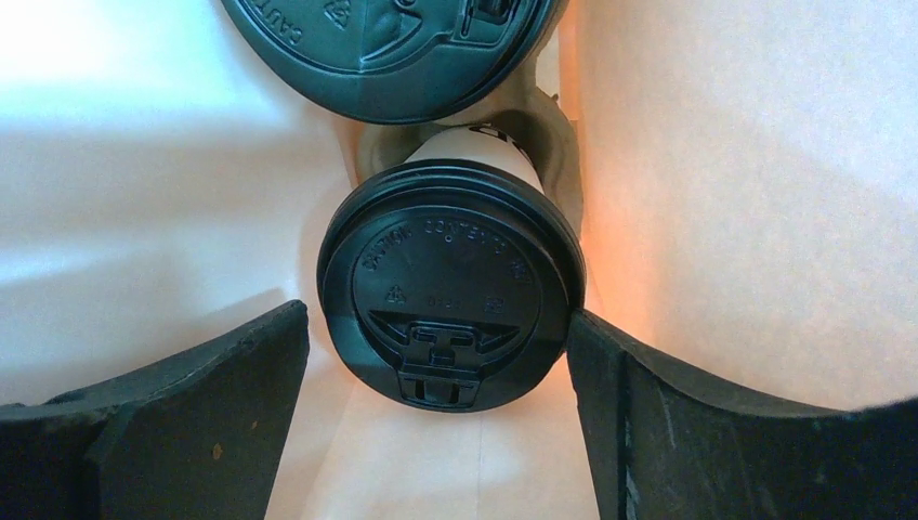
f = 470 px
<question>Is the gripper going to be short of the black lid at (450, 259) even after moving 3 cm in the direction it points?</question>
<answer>nope</answer>
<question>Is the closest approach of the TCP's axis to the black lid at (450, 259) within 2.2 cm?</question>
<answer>yep</answer>
